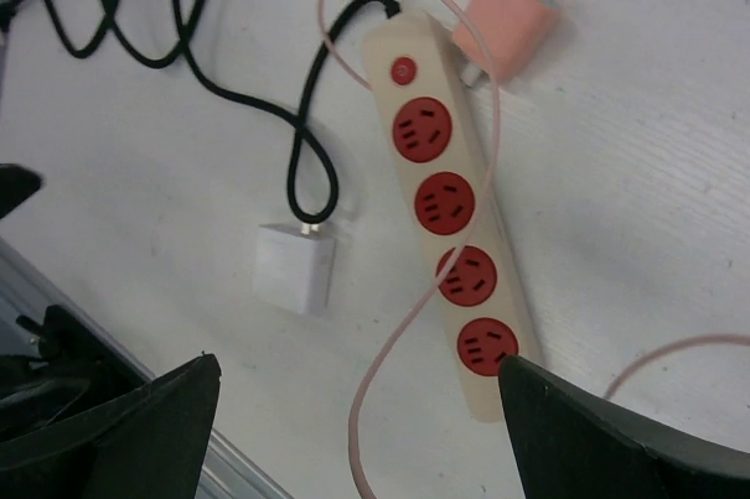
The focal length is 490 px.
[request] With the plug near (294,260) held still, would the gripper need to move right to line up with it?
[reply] No
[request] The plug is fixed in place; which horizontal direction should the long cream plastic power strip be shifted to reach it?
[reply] Left
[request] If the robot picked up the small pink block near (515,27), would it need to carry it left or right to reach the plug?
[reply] Left
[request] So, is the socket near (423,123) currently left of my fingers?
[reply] No
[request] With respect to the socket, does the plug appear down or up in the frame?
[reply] Down
